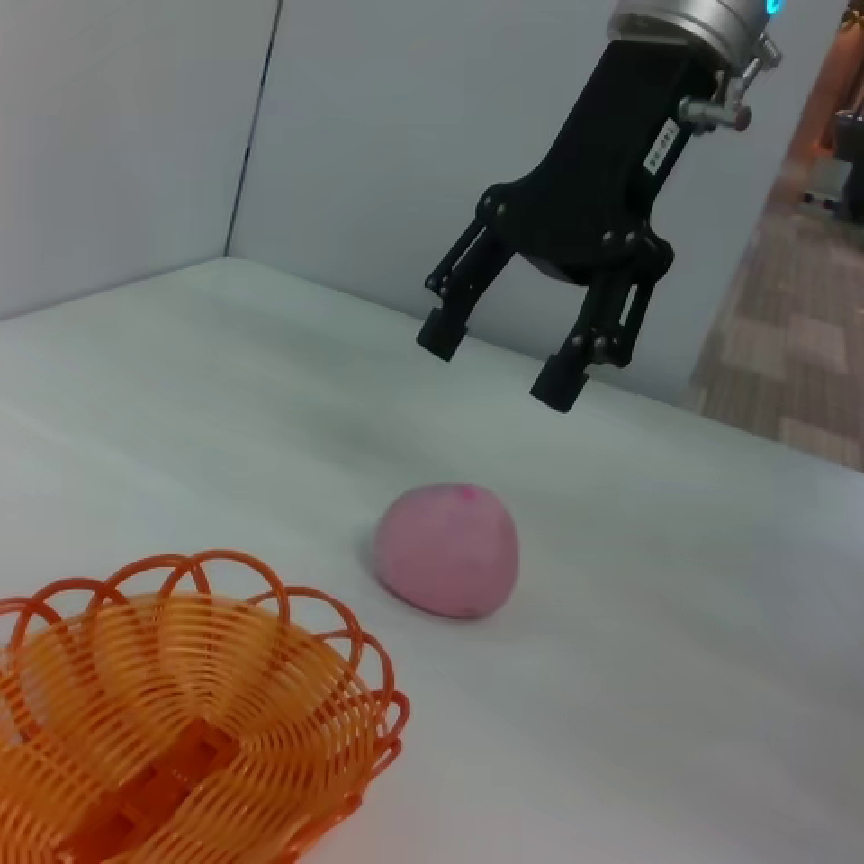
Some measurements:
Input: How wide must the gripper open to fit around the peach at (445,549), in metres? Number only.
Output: 0.065
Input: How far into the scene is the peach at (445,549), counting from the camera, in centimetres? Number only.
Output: 46.2
